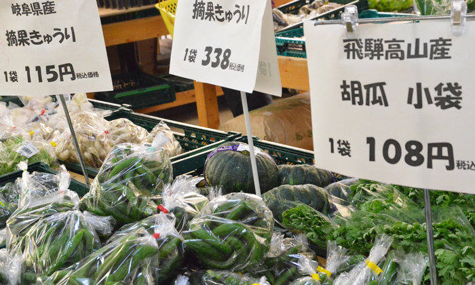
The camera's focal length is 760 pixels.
Q: Estimate depth: the metal sign stand at (250, 144).
A: Roughly 167 cm.
Q: Compare point (25, 55) with the green cucumber bundle at (129, 183): which one is closer to the camera?
A: The green cucumber bundle at (129, 183).
Q: I want to know how far point (404, 128) is from the camera.
A: Roughly 123 cm.
Q: Could you figure out which of the kabocha squash at (239, 169) and point (440, 83) is farther away?
A: The kabocha squash at (239, 169).
Q: Compute the depth of point (113, 218) in camera coordinates.
A: Roughly 158 cm.
